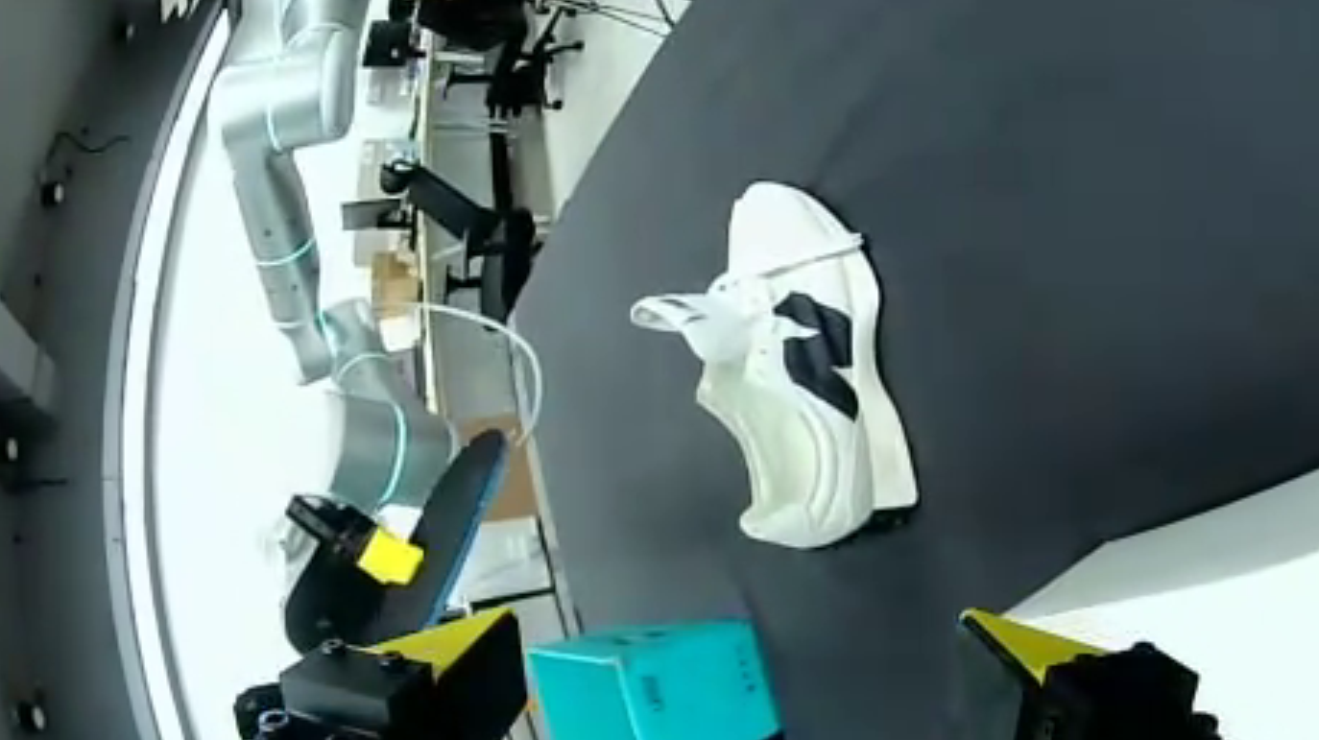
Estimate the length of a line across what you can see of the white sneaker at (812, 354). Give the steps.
Physical span: about 14.2 cm
Opposite edges: (706, 411), (877, 321)
Span in pixels = sqrt((877 - 706)^2 + (411 - 321)^2) = 193 px
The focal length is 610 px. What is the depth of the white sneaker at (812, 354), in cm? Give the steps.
Depth = focal length * physical span / span in pixels = 610 * 14.2 / 193 = 44.9 cm
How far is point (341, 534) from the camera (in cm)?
33.0
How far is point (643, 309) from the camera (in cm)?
40.4
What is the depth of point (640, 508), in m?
0.80
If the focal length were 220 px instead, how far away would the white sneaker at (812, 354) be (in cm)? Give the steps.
Depth = focal length * physical span / span in pixels = 220 * 14.2 / 193 = 16.2 cm
